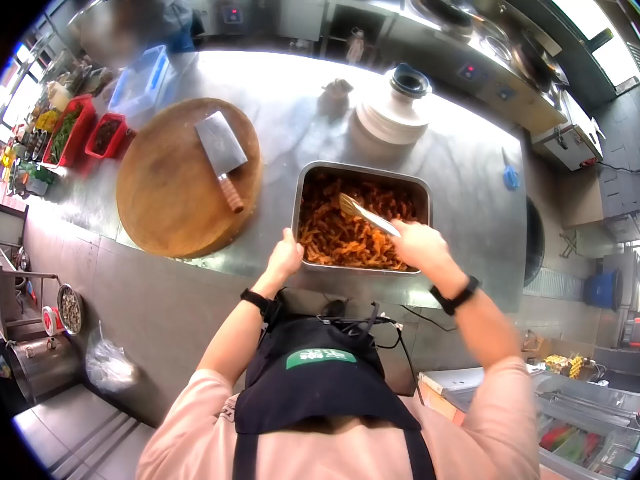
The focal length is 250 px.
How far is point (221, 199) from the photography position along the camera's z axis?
1.904ft

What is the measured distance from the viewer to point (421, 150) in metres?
0.753

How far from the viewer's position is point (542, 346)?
1.598 metres

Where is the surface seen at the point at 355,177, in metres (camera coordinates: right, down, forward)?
(0.094, -0.167, 0.641)

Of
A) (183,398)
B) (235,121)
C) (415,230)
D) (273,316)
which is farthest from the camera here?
(235,121)

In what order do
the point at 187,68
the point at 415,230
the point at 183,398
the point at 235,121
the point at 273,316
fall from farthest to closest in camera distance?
1. the point at 187,68
2. the point at 235,121
3. the point at 273,316
4. the point at 415,230
5. the point at 183,398

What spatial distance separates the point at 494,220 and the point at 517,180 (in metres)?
0.280

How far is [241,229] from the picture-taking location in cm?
65.6

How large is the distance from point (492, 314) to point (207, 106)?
2.843ft

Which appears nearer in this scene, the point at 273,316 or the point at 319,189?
the point at 273,316

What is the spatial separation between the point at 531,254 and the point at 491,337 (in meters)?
1.218

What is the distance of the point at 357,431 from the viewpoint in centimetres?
19.6

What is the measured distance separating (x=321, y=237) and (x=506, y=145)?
38.51 inches

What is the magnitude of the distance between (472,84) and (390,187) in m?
1.535

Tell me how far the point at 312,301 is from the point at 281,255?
0.987 meters

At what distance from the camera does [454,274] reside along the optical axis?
33.9 cm

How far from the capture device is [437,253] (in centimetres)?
36.5

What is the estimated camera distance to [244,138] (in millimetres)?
606

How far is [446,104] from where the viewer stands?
2.846ft

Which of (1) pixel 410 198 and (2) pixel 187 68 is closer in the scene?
(1) pixel 410 198

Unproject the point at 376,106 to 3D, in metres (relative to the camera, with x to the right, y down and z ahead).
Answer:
(0.166, -0.415, 0.665)

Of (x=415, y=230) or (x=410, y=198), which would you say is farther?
(x=410, y=198)

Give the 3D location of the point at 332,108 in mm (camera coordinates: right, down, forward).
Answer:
(32, -437, 733)
